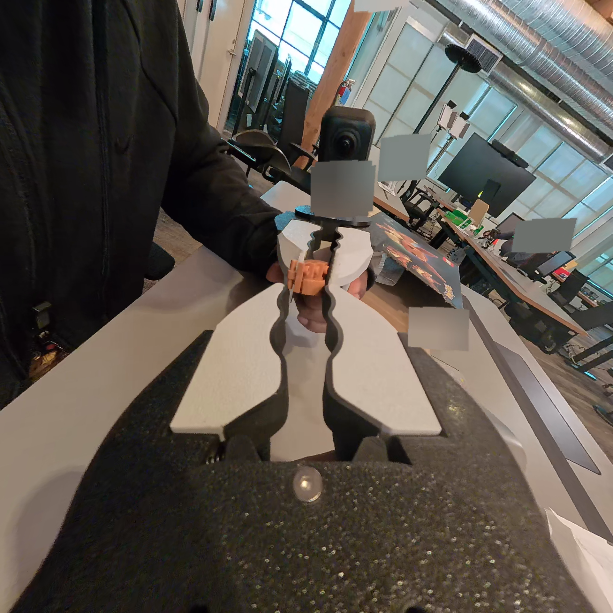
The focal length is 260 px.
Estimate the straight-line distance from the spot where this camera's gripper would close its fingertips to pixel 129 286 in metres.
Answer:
0.226

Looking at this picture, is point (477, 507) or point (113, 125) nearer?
point (477, 507)

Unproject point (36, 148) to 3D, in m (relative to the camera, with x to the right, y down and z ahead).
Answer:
(-0.153, -0.089, 0.146)

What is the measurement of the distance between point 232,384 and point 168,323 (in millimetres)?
198

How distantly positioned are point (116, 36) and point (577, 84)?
5883 mm

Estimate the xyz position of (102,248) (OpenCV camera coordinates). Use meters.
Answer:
(-0.171, -0.048, 0.215)

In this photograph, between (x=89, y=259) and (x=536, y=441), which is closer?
(x=89, y=259)

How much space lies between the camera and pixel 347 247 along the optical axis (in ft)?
0.566

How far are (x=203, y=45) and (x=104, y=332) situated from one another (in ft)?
11.377

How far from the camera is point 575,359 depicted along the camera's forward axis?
3.721 metres

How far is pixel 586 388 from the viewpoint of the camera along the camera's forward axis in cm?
332.3

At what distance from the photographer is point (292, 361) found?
0.276m

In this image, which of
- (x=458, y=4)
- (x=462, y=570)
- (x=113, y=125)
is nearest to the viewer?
(x=462, y=570)

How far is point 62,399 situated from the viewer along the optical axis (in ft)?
0.543

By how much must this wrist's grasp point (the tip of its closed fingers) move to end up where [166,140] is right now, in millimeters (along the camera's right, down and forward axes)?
(-140, -158, 114)

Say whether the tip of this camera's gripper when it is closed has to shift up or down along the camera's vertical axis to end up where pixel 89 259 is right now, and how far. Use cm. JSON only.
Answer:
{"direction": "up", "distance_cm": 2.8}

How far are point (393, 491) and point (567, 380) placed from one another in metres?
4.631

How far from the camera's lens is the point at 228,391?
0.071 m

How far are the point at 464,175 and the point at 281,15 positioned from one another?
409.6 centimetres

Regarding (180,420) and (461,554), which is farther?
(180,420)

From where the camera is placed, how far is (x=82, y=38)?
0.152 m

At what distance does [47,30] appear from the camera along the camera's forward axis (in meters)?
0.138

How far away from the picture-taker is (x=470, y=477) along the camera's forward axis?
0.179ft

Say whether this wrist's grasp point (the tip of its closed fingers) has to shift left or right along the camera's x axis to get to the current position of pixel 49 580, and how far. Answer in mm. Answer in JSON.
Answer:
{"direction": "left", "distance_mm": 40}

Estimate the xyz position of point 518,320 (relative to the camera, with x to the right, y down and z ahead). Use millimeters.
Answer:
(1977, 127, 2400)

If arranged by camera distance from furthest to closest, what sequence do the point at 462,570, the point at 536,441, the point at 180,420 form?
the point at 536,441 → the point at 180,420 → the point at 462,570

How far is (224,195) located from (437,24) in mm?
6591
